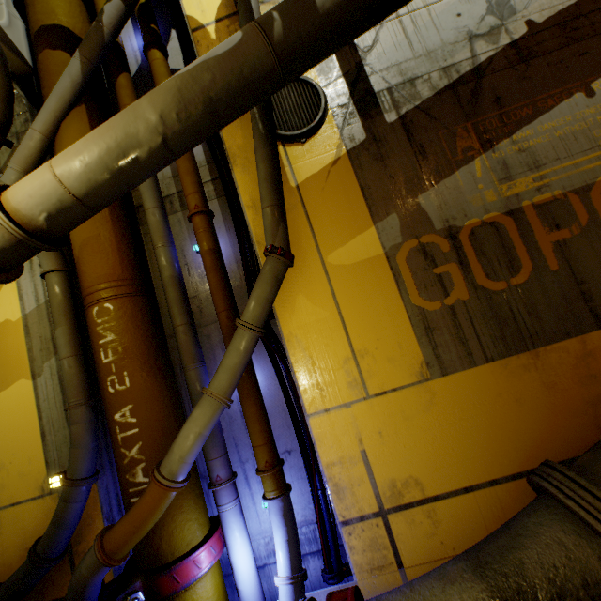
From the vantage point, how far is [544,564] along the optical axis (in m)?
1.77

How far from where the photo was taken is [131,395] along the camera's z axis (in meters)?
3.10

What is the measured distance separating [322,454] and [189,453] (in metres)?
1.29

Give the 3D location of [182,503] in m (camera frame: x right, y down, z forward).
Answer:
(-1.20, 2.06, 3.05)

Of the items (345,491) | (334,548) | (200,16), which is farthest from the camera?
(200,16)

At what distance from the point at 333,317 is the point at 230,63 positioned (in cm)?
240

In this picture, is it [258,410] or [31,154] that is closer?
[258,410]

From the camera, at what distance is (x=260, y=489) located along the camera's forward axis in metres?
3.50

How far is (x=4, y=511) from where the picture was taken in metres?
3.36

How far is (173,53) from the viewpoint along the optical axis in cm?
442

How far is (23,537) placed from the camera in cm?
329

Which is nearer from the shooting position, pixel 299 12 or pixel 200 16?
pixel 299 12

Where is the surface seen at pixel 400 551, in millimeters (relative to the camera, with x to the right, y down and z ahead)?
(950, 2387, 2855)

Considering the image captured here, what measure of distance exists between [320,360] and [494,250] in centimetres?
213

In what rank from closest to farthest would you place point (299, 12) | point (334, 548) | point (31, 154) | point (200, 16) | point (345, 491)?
point (299, 12) < point (345, 491) < point (334, 548) < point (31, 154) < point (200, 16)

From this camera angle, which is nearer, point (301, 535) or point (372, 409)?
point (372, 409)

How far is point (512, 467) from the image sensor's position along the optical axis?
112 inches

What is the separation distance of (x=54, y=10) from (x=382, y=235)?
5158 mm

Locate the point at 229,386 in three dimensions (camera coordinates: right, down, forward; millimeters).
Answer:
(-669, 810, 2834)

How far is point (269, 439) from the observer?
10.5 feet

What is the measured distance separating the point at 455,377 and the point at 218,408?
233cm

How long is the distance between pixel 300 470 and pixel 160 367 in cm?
199

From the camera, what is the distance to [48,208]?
246 centimetres
